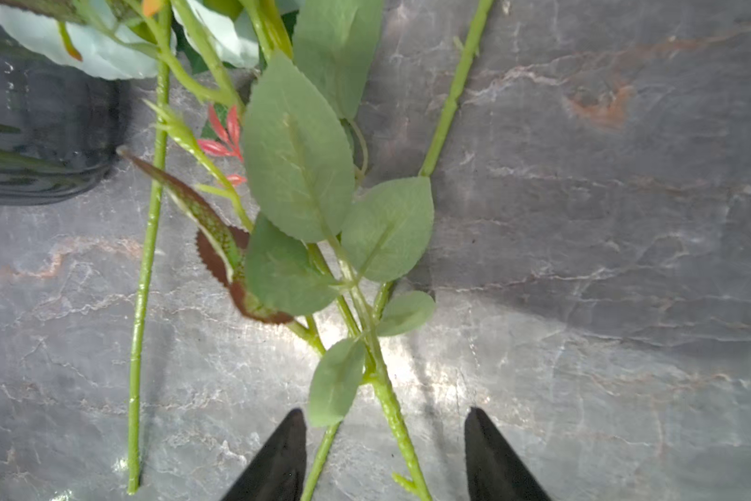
### To push the leaf at pixel (341,14) away from the leafy green blue-flower stem at pixel (163,86), which side of the leaf at pixel (341,14) does my hand go on, left or right, from the camera's view?
Left

### If the arm picks up objects in order from the right of the image to the left, which does it grab first, the leaf at pixel (341,14) or the leafy green blue-flower stem at pixel (163,86)?
The leaf

